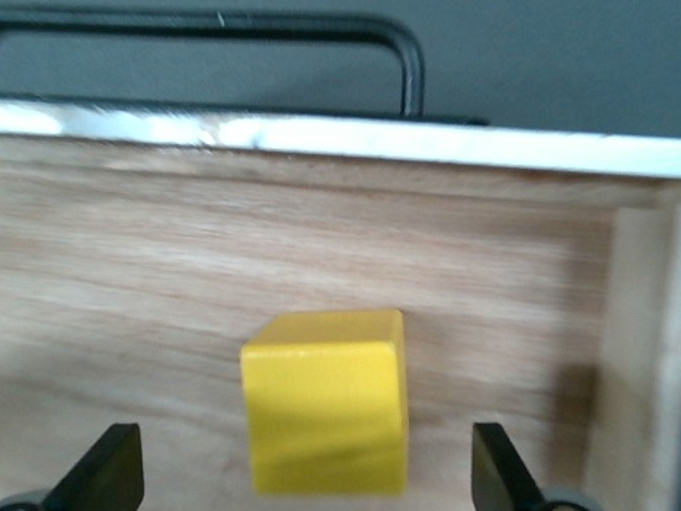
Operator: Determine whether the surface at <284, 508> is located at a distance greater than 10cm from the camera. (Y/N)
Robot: Y
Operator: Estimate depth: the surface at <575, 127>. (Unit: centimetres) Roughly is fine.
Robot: 30cm
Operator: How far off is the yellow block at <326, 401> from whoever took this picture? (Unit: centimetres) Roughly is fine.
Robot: 16cm
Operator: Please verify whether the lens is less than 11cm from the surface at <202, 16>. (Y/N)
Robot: N
